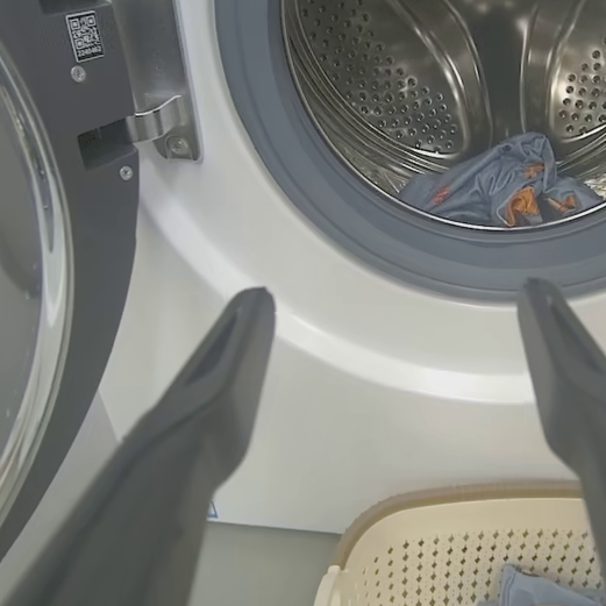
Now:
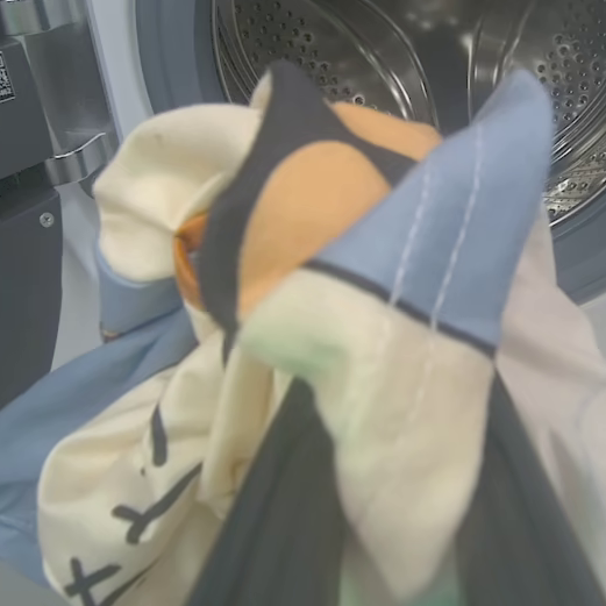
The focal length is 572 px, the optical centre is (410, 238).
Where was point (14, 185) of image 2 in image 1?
[96, 139]
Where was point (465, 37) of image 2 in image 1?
[521, 21]
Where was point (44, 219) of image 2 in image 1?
[124, 172]
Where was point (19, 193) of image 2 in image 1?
[100, 147]
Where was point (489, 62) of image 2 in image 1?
[543, 47]
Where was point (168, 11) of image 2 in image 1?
out of view
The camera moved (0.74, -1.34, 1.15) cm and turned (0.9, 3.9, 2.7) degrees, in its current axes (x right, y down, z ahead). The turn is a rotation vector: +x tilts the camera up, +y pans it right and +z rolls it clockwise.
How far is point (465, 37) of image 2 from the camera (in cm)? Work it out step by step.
Same point in image 1: (521, 21)
Lens distortion: small
Corrected for the turn = (521, 21) rotated by (-0.9, -3.9, -2.7) degrees = (471, 29)
Parallax in y = 29 − 37 = -8 px, too small to triangulate
Depth ≈ 63.8 cm
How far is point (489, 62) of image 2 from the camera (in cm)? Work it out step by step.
Same point in image 1: (543, 47)
Lens distortion: small
Corrected for the turn = (543, 47) rotated by (-0.9, -3.9, -2.7) degrees = (493, 54)
Parallax in y = 54 − 62 = -8 px, too small to triangulate
Depth ≈ 64.3 cm
